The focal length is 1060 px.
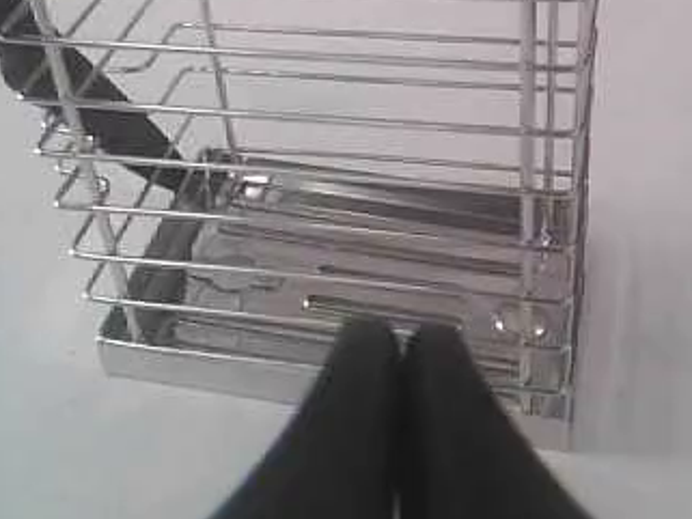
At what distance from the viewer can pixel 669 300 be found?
1.228 ft

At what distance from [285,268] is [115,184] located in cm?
9.0

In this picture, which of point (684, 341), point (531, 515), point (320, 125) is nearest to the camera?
point (531, 515)

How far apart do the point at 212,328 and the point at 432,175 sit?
0.393 feet

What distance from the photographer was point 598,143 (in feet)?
1.474

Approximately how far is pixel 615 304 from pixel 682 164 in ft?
0.303

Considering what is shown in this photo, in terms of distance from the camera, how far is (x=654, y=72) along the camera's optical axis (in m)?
0.490

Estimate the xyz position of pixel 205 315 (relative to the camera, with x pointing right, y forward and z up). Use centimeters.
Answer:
(-4.8, 37.2, -1.8)

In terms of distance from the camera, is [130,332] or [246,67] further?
[246,67]

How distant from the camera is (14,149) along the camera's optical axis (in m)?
0.447

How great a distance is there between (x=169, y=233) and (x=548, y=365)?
0.492 ft

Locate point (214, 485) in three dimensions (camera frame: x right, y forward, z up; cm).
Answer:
(-3.7, 32.0, -6.4)

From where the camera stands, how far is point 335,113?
0.470 meters

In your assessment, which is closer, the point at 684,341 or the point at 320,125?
the point at 684,341

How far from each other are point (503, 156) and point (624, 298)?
0.094 m

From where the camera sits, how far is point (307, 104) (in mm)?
476

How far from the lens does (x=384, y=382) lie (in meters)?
0.094

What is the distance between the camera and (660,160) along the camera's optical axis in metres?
0.436

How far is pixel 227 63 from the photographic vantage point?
50.7cm

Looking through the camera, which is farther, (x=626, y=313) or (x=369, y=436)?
(x=626, y=313)

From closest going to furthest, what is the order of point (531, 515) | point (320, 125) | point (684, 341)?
point (531, 515) < point (684, 341) < point (320, 125)

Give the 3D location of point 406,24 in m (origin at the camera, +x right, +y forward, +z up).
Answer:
(0.030, 0.528, 0.119)

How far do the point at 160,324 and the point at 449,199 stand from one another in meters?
0.123
